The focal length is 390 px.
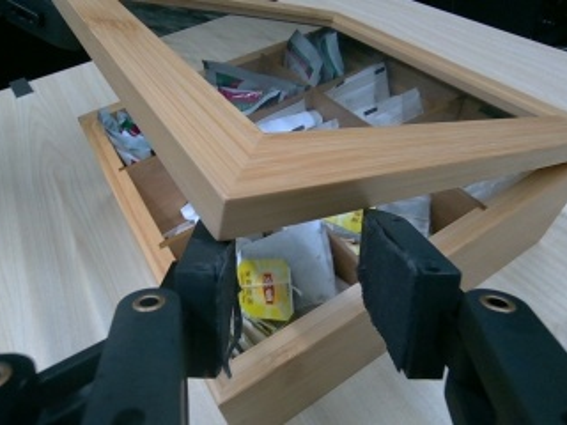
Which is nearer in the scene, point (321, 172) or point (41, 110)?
point (321, 172)

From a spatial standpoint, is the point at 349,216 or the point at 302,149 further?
the point at 349,216

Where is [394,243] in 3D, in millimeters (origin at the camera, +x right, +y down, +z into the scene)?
(23, 6, 80)

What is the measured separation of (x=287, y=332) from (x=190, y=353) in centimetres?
8.4

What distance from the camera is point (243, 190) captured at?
0.073 m

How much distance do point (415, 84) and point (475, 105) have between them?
0.047 meters

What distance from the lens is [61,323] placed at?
0.788ft

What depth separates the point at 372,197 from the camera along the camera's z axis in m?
0.096

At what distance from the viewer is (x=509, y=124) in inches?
7.27

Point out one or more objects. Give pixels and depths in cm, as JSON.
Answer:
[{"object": "yellow packet", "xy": [266, 287], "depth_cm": 17.9}]

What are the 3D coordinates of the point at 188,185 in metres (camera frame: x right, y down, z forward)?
(-0.021, -0.006, 0.083)

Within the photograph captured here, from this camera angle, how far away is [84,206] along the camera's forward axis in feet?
1.025

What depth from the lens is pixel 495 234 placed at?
19.4 cm

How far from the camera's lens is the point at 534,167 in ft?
0.578

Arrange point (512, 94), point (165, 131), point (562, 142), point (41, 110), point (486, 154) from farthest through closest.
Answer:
1. point (41, 110)
2. point (512, 94)
3. point (562, 142)
4. point (486, 154)
5. point (165, 131)

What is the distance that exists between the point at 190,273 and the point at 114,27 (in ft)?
0.476

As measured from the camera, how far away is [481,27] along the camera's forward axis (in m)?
0.497

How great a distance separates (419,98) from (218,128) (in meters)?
0.225
